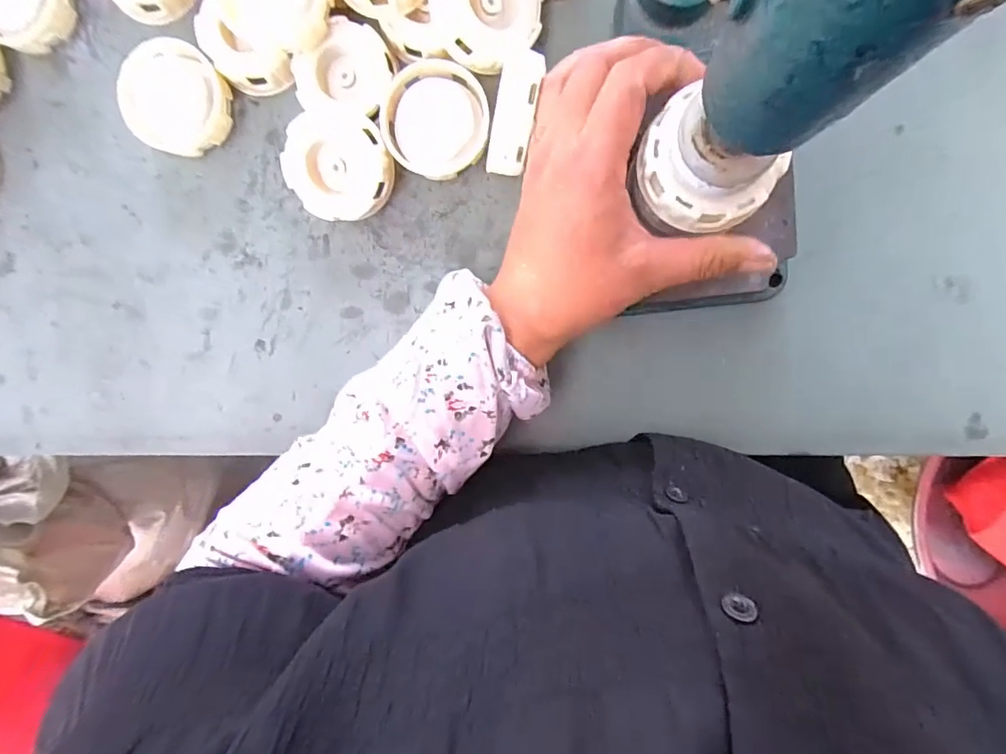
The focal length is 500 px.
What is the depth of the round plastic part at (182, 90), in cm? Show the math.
Endpoints: (173, 37), (173, 155)
Real size ≈ 7.4 cm
Size in the image = 155 - 37 = 118 px
Depth = focal length × real size / size in the image = 500 × 7.4 / 118 = 31.4 cm
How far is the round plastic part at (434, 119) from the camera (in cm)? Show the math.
Endpoints: (434, 58), (434, 180)
Real size ≈ 7.4 cm
Size in the image = 180 - 58 = 122 px
Depth = focal length × real size / size in the image = 500 × 7.4 / 122 = 30.3 cm
